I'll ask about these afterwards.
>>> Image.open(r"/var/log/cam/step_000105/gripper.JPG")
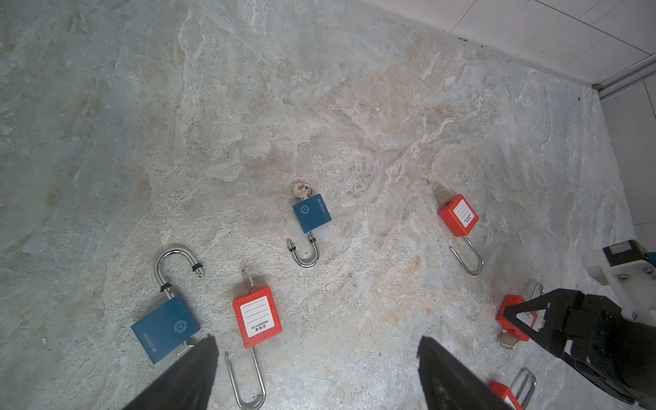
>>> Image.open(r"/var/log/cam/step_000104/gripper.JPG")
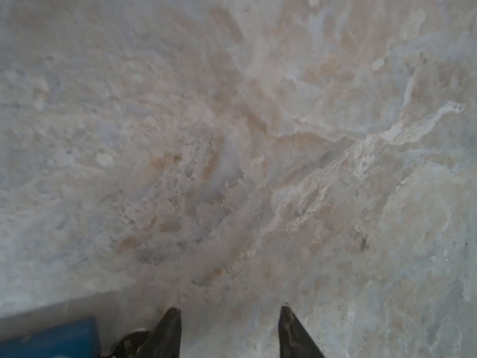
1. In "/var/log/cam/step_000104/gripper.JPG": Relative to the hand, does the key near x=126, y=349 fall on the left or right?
Left.
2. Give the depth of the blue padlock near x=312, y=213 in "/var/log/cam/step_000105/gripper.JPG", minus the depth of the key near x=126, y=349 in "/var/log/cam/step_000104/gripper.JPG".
0.186 m.
